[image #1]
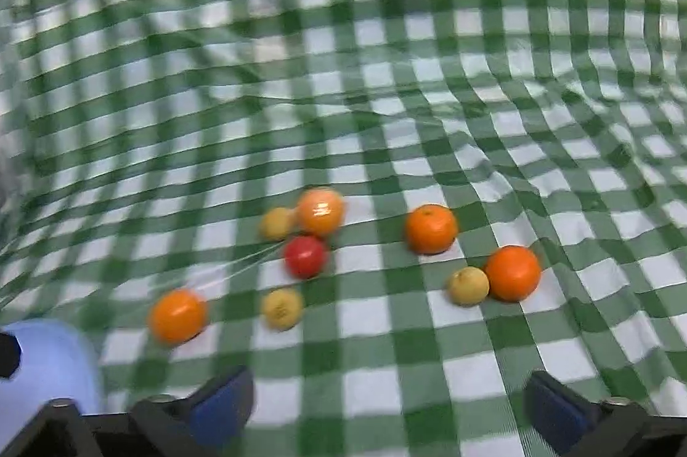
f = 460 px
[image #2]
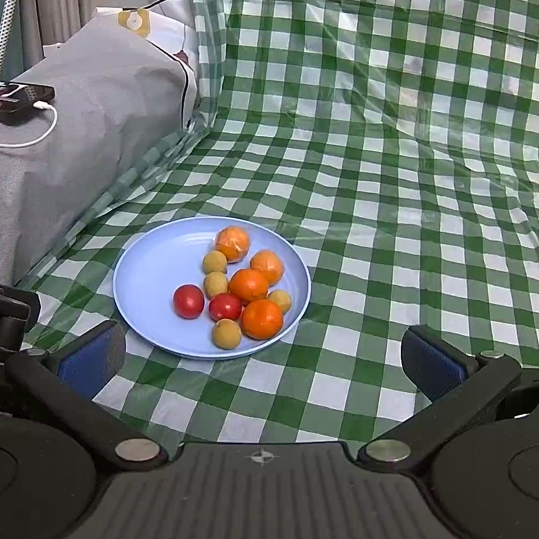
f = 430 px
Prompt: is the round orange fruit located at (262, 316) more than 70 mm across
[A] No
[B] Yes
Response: [A]

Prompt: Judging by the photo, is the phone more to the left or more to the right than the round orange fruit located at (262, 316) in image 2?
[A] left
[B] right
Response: [A]

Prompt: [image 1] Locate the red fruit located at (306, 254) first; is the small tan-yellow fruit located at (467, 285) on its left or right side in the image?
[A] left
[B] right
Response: [B]

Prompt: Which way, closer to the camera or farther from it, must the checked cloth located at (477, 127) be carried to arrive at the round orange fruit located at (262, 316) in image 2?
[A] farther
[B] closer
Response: [B]

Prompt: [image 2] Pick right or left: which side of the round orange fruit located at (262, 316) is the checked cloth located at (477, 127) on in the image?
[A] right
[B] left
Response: [A]

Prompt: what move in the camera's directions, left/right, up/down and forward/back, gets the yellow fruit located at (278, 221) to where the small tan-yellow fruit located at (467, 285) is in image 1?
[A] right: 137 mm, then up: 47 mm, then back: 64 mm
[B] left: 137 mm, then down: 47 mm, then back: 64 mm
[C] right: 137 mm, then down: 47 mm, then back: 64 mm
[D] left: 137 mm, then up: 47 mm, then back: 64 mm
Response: [C]

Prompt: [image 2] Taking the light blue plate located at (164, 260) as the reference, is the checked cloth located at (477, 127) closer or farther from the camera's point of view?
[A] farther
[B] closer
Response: [A]

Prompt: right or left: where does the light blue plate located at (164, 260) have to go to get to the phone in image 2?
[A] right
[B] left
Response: [B]

